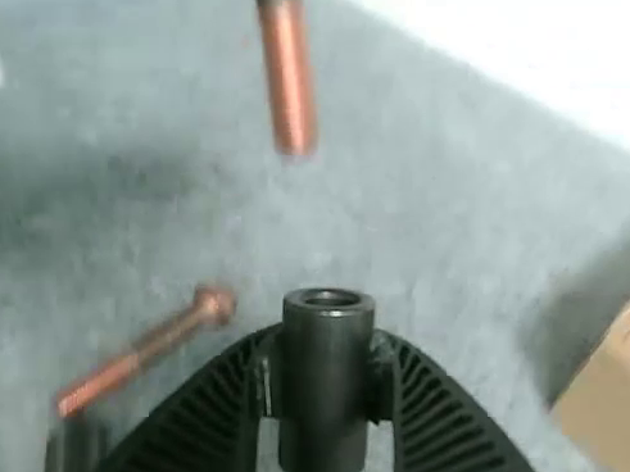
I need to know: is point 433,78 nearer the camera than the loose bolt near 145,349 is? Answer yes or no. No
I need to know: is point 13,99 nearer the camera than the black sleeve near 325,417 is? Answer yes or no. No
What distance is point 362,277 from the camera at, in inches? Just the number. 11.0
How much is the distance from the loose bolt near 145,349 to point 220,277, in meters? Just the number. 0.051
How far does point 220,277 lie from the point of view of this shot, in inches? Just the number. 10.4
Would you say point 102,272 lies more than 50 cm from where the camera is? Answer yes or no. No
